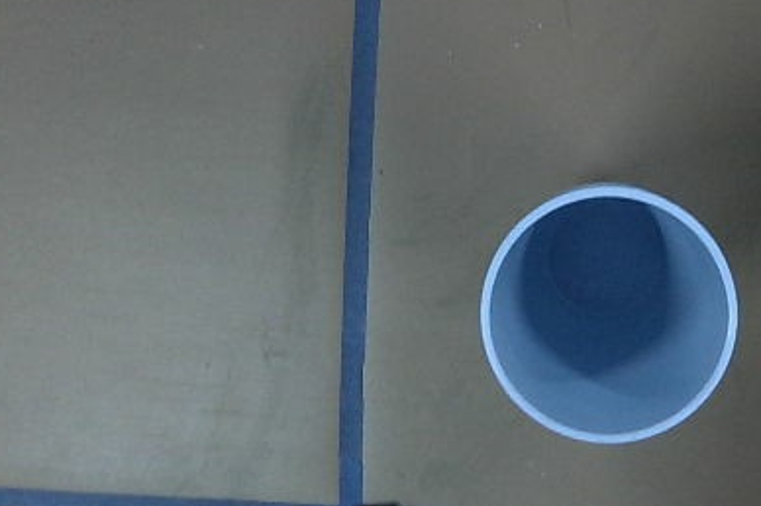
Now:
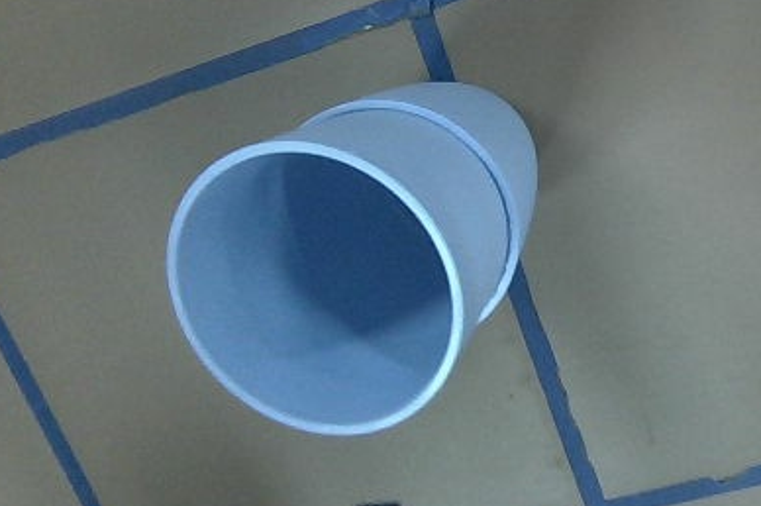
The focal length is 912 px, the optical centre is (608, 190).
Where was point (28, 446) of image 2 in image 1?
out of view
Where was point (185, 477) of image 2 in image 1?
out of view
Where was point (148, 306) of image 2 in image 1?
out of view
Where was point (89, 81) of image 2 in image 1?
out of view
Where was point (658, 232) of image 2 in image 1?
out of view
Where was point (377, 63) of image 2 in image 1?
out of view
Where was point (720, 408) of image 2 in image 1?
out of view
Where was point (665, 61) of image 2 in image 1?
out of view
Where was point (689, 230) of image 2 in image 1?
out of view
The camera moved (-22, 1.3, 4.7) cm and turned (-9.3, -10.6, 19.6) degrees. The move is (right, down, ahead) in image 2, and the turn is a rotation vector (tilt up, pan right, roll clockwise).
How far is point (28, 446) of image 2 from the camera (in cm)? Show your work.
Match in image 1: out of view, so can't triangulate
Depth ≈ 43.4 cm
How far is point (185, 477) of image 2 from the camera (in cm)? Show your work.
Match in image 1: out of view, so can't triangulate
Depth ≈ 43.0 cm
